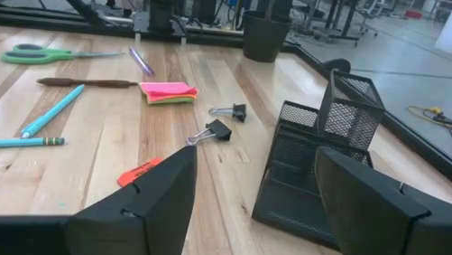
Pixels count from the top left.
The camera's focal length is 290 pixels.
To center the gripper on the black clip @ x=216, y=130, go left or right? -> left
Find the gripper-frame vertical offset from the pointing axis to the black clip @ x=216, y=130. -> 10.8 cm down
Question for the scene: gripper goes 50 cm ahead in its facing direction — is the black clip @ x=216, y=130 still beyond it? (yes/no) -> no
